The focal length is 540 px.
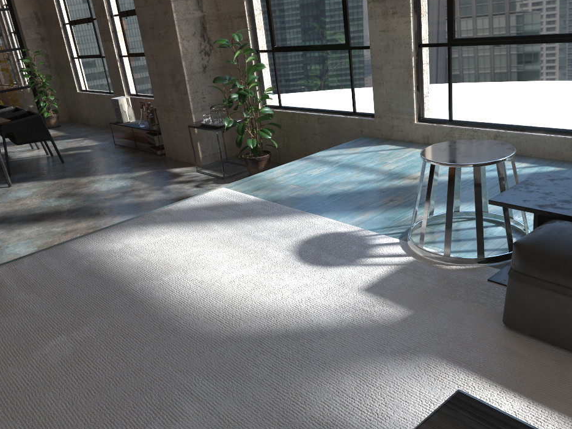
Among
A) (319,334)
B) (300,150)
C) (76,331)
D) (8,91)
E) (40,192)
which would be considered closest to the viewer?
(319,334)

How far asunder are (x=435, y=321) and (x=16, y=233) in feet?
14.5

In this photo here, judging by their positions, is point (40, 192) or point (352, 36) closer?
point (352, 36)

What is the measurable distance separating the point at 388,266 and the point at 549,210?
815 mm

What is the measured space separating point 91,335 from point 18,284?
89 centimetres

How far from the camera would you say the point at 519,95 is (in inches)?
157

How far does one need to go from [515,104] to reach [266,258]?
7.85 ft

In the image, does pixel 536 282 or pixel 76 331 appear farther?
pixel 76 331

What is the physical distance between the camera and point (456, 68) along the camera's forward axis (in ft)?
14.2

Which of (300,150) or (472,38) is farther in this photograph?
(300,150)

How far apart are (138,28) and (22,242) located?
443cm

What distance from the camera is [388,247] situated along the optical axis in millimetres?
2850

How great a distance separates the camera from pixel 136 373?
2.09 m

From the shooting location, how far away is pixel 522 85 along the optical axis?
3.95 metres

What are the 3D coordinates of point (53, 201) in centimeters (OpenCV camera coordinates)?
(-259, -15, 606)

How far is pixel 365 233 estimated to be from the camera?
120 inches

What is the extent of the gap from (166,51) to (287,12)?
1680 millimetres

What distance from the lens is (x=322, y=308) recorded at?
7.77 ft

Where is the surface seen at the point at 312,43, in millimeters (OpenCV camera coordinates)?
(268, -1720, 5459)

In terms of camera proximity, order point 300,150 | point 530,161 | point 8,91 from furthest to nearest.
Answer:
point 8,91
point 300,150
point 530,161

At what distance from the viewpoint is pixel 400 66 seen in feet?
15.2

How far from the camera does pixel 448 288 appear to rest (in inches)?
94.2

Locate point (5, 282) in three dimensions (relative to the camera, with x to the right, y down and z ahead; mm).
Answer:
(-1570, 382, 3051)
